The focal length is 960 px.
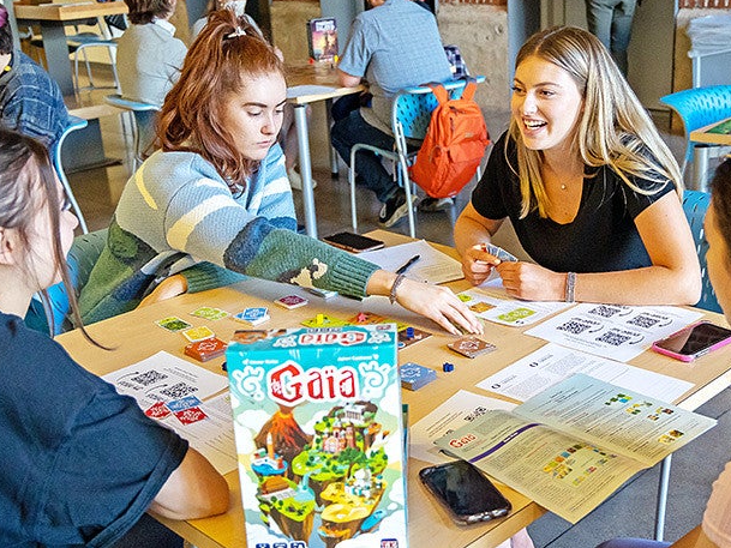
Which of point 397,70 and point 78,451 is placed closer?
point 78,451

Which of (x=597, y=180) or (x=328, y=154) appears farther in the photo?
(x=328, y=154)

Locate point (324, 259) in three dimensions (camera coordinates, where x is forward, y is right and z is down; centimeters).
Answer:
(193, -8, -3)

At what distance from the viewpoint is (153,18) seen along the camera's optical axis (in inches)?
198

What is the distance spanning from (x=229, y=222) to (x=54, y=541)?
92 centimetres

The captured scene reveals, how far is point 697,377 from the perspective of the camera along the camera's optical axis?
5.19ft

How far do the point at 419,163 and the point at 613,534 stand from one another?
242 cm

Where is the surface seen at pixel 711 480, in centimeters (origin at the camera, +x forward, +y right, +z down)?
(257, 94, 56)

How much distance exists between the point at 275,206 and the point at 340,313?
481mm

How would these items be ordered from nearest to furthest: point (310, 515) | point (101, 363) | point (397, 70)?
point (310, 515), point (101, 363), point (397, 70)

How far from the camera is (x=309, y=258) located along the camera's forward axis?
6.35 ft

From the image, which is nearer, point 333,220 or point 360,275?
point 360,275

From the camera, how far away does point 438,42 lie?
4.99 m

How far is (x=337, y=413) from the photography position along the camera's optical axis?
1.03 metres

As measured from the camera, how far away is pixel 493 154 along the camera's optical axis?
7.70ft

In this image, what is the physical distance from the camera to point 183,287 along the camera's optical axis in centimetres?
215

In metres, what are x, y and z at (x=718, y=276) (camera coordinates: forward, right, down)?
(1.23, 0.46, 0.00)

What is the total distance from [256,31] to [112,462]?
4.66 feet

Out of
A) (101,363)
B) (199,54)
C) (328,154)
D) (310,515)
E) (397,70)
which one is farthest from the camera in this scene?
(328,154)

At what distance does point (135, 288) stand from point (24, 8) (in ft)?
16.0

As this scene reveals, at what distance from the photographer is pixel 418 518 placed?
123cm

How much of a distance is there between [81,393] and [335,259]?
2.70 ft

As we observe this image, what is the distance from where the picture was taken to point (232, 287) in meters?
2.16
